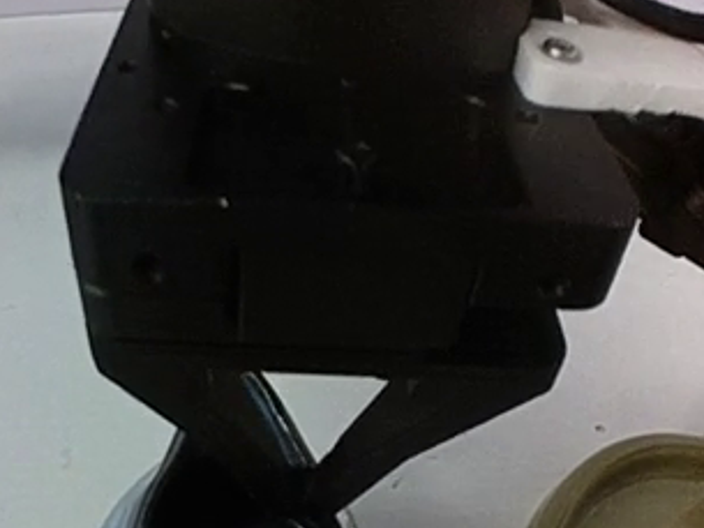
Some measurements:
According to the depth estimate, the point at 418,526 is 0.281 metres from the camera.
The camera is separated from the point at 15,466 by 0.265 metres.
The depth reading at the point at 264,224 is 0.087 metres.
